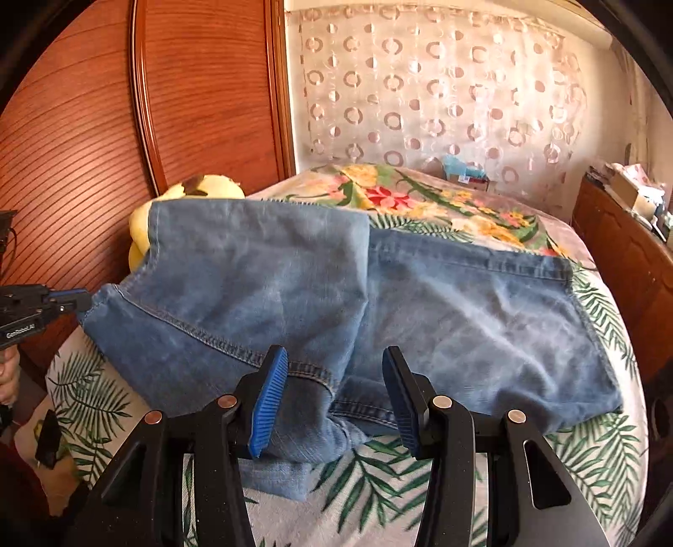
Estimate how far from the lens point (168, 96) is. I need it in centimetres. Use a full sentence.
In this image, the depth of point (168, 96) is roughly 55.8 centimetres.
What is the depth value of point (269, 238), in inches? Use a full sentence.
Measured from the camera, point (269, 238) is 10.9 inches away.
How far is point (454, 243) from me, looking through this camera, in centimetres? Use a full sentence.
Seen from the camera, point (454, 243) lies at a depth of 29.2 centimetres.
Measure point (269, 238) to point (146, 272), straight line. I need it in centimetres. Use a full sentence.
The distance of point (269, 238) from point (146, 272) is about 16.6 centimetres.
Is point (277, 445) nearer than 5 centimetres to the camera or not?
Nope.
